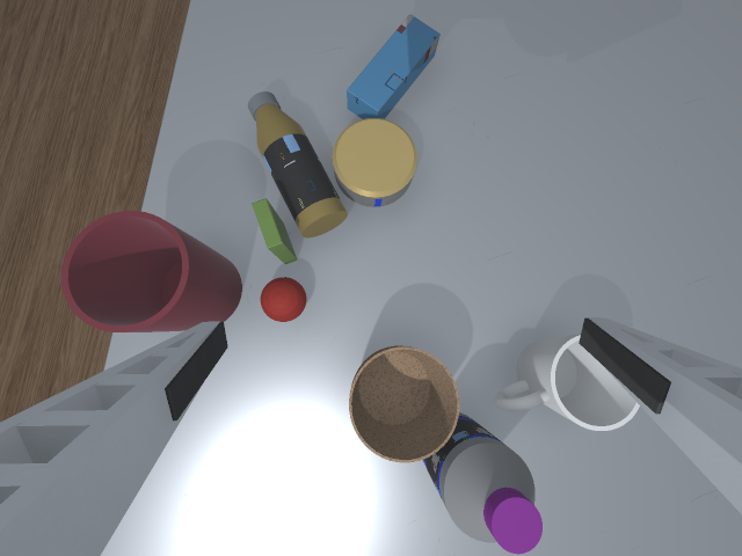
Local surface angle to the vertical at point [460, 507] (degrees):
35°
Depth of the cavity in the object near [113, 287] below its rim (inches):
4.3 inches
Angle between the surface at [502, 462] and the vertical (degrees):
35°
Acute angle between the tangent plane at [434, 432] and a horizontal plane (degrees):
88°
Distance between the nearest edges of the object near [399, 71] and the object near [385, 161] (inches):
0.3 inches
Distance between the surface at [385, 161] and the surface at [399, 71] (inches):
4.1 inches
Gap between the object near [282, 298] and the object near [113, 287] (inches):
1.0 inches
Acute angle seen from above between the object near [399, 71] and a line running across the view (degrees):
54°
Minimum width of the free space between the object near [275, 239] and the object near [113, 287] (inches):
1.8 inches
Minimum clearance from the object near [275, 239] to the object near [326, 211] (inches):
0.5 inches
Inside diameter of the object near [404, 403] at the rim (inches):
3.2 inches
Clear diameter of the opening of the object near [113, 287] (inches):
3.0 inches
